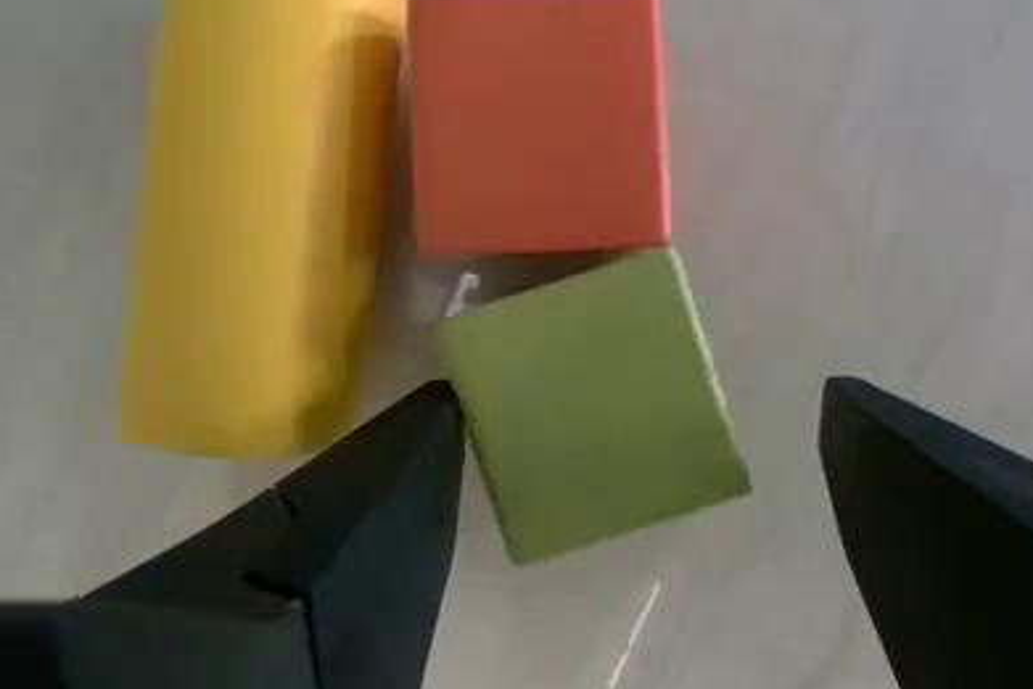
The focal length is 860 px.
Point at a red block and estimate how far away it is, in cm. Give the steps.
Pixel: (534, 114)
Edge pixels: (413, 127), (667, 115)
Size in pixels = sqrt((667 - 413)**2 + (127 - 115)**2) = 254 px
Real size ~ 2.8 cm
Depth = focal length * real size / size in pixels = 860 * 2.8 / 254 = 9.5 cm
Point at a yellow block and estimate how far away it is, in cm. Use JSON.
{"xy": [257, 196], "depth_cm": 9.7}
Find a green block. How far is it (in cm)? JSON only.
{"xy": [593, 402], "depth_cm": 9.5}
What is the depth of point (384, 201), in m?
0.118
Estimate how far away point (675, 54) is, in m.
0.125
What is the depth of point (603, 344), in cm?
9.5
